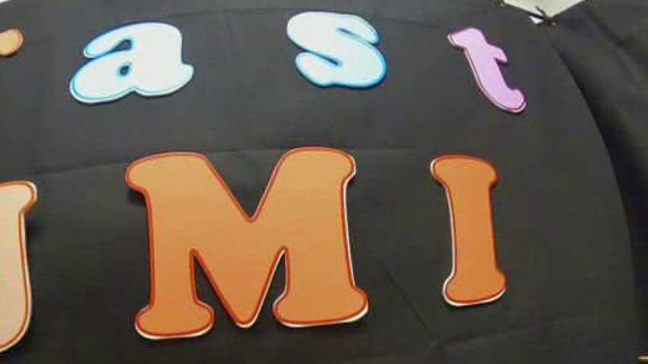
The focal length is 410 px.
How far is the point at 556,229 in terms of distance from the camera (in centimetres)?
81.0

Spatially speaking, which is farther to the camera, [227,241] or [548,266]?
[548,266]

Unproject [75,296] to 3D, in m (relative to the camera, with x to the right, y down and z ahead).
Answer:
(-0.379, 0.186, 0.507)

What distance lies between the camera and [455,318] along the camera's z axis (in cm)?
66.4

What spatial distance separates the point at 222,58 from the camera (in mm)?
721

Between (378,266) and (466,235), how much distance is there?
0.198m

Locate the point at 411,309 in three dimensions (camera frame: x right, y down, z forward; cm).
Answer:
(15.6, 23.3, 64.1)

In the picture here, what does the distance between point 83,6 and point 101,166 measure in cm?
47.6

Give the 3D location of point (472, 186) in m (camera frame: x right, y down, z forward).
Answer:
(0.292, -0.006, 0.757)

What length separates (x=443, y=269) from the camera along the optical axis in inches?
26.95

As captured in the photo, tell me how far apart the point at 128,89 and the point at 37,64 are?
0.232m

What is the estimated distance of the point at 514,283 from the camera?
28.59 inches

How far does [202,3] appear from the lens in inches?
30.19

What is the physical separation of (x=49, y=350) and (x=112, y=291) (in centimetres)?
16.1

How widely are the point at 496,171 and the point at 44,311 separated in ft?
2.931

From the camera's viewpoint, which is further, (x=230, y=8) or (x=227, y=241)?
(x=230, y=8)

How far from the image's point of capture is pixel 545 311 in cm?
73.4

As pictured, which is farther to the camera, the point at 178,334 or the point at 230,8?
the point at 230,8

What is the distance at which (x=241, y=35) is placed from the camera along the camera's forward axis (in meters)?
0.751

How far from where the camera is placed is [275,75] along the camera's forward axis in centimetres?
73.2

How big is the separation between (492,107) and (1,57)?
106.4cm
